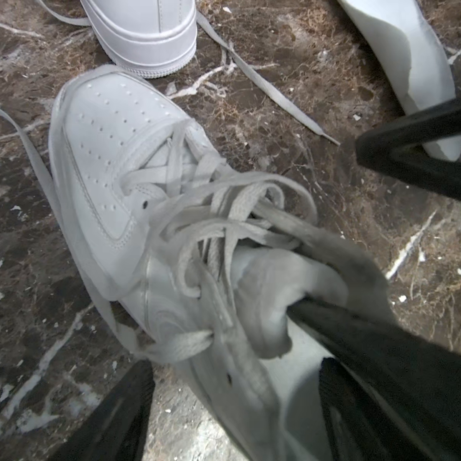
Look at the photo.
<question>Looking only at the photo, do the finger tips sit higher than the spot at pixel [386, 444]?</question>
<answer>Yes.</answer>
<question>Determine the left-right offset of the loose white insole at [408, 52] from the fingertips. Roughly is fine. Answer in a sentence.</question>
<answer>The horizontal offset in the image from the tool tip to the loose white insole at [408, 52] is 6 inches right.</answer>
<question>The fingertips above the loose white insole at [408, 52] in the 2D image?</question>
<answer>No.</answer>
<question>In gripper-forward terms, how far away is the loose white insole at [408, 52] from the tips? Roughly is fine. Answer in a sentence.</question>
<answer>The forward offset of the loose white insole at [408, 52] from the gripper's fingertips along the approach axis is 8 inches.</answer>
